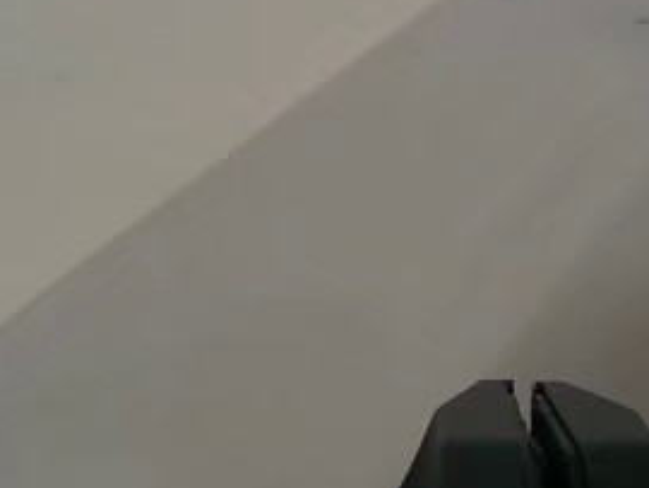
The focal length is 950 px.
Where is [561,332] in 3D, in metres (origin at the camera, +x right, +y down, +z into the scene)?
(0.049, 0.018, 0.192)

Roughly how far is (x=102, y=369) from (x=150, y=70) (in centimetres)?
16.0

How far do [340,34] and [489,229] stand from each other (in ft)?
0.470

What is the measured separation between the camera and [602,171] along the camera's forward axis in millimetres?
244

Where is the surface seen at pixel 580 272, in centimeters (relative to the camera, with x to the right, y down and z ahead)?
(5.7, 0.6, 20.9)

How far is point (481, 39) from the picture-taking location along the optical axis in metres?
0.330

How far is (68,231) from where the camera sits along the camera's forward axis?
259mm

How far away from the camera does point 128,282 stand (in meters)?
0.233

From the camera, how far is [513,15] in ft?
1.134

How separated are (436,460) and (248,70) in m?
0.272

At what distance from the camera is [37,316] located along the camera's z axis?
227 millimetres

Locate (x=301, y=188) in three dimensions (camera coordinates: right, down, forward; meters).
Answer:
(-0.005, -0.014, 0.260)

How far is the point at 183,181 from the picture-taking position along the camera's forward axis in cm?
27.3

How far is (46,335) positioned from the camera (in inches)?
8.69

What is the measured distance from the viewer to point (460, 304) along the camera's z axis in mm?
206
